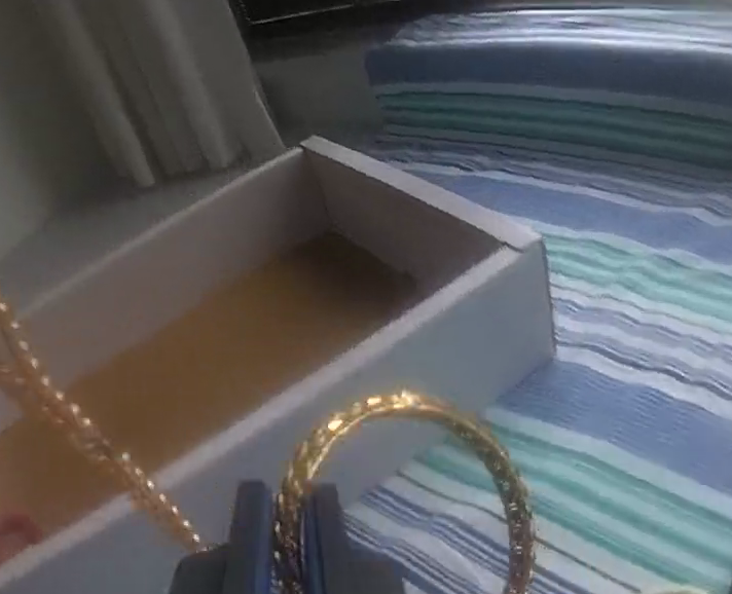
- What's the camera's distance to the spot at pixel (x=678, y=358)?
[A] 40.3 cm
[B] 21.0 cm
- [A]
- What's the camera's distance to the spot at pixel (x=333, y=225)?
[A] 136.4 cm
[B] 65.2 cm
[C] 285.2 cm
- [B]
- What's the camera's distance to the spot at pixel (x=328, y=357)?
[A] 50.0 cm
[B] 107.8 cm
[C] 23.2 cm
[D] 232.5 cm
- [A]
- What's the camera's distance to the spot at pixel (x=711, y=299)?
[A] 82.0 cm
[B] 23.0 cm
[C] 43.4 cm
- [C]
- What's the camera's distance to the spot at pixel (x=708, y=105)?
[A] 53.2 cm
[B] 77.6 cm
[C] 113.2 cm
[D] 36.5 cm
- [A]
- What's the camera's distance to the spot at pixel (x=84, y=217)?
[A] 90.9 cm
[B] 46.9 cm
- [A]
